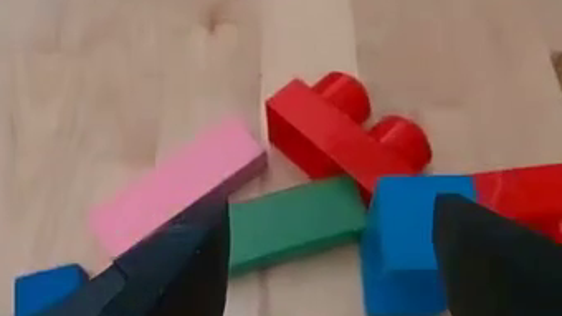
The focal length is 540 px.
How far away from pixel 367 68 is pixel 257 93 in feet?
0.181

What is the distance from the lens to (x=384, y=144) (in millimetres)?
203

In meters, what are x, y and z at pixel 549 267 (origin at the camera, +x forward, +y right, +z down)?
(0.073, 0.037, 0.015)

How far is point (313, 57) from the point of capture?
0.865 feet

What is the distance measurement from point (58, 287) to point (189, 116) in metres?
0.093

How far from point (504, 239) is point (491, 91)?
7.24 inches

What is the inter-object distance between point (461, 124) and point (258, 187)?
0.316ft

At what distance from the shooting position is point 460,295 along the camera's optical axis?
0.096 m

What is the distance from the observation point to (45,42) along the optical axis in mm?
275

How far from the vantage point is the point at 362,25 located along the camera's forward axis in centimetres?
27.2

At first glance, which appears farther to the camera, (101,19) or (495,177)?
(101,19)

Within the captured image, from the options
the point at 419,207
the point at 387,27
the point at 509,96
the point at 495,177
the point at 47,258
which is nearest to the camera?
the point at 419,207

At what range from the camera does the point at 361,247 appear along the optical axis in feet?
0.695

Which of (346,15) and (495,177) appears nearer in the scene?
(495,177)

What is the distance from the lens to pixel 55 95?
0.258 meters

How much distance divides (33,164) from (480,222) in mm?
208

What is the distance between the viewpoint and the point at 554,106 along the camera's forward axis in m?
0.245

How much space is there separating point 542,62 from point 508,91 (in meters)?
0.027

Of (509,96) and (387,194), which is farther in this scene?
(509,96)

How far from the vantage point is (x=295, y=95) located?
215mm

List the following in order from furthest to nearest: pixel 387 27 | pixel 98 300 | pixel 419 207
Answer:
pixel 387 27 > pixel 419 207 > pixel 98 300

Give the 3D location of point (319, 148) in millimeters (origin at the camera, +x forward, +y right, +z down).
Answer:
(204, 15, -4)

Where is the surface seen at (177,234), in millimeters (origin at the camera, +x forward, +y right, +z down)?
(87, -17, 12)
